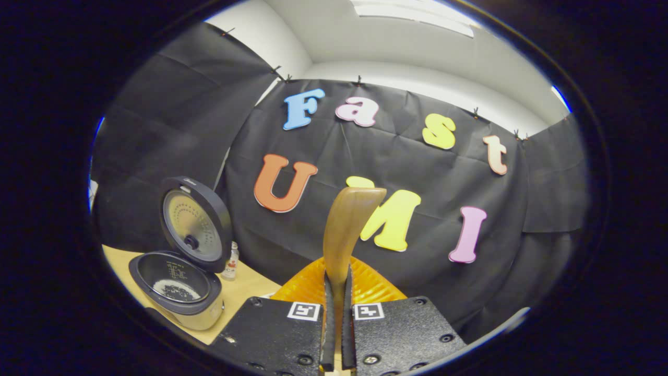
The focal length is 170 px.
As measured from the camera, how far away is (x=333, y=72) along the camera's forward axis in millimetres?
1290

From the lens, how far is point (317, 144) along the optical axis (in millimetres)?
827

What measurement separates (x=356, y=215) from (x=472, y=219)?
2.788ft

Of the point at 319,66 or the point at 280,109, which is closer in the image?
the point at 280,109

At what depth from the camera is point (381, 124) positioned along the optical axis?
80.3 cm

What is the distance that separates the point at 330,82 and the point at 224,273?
1334 mm

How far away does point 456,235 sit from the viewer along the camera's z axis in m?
0.61

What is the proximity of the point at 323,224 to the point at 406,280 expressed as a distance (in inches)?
19.01

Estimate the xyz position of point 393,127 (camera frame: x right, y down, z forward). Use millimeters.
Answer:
(310, -380, 791)

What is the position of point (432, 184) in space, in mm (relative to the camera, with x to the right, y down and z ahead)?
(469, -36, 705)

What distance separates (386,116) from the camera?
31.90 inches

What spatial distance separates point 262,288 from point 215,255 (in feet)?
1.36

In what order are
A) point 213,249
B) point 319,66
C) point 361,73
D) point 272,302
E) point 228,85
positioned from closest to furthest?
point 272,302 < point 213,249 < point 228,85 < point 361,73 < point 319,66

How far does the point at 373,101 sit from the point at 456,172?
0.65 meters

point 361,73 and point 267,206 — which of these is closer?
point 267,206

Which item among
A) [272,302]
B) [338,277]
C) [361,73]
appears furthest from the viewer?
[361,73]

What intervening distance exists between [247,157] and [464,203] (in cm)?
117.7

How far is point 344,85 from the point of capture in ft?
2.96

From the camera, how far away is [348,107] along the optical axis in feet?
2.80

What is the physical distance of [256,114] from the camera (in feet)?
2.98

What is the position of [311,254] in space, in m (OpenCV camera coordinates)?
(-0.103, 0.320, 0.699)

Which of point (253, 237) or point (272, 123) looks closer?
point (253, 237)

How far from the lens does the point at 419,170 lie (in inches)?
28.61
